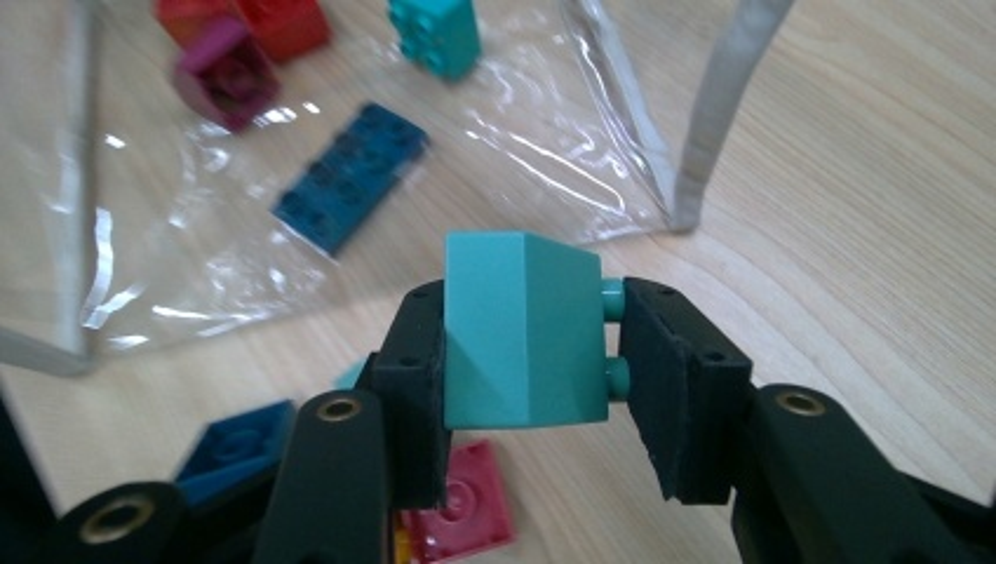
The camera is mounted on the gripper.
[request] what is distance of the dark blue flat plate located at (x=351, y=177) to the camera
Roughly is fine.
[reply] approximately 8 inches
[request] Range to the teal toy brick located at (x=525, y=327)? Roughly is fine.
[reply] approximately 3 inches
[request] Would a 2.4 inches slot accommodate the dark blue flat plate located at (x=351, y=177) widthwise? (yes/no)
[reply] yes
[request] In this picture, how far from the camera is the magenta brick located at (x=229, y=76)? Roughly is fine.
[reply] approximately 8 inches
